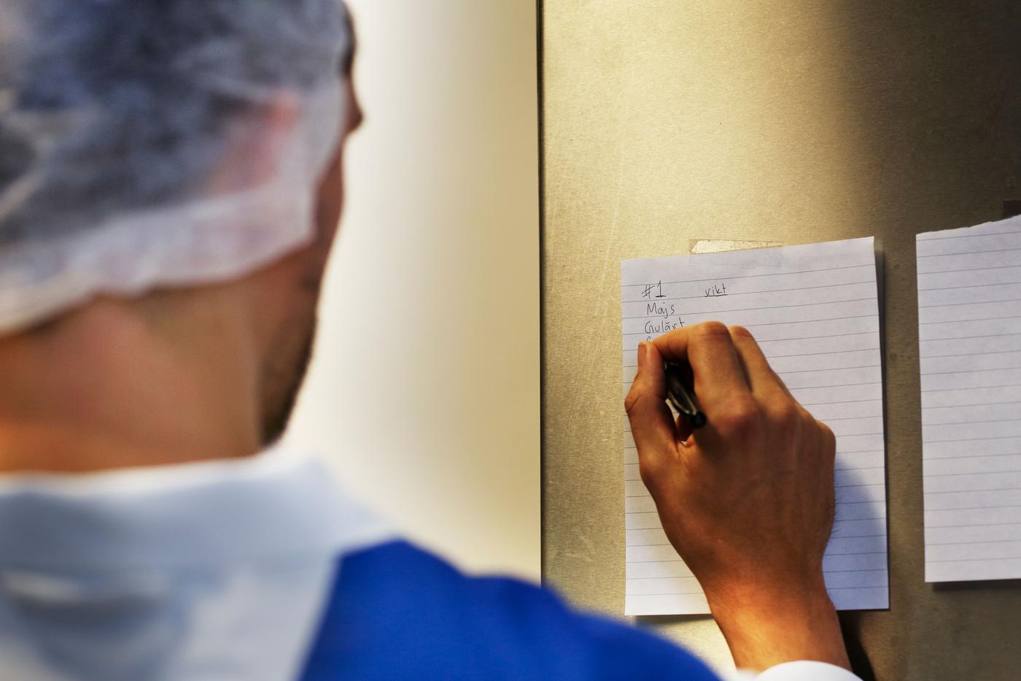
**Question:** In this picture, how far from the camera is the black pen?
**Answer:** Approximately 78.2 centimetres.

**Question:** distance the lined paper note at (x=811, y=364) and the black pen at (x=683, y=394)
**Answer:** Approximately 7.4 centimetres.

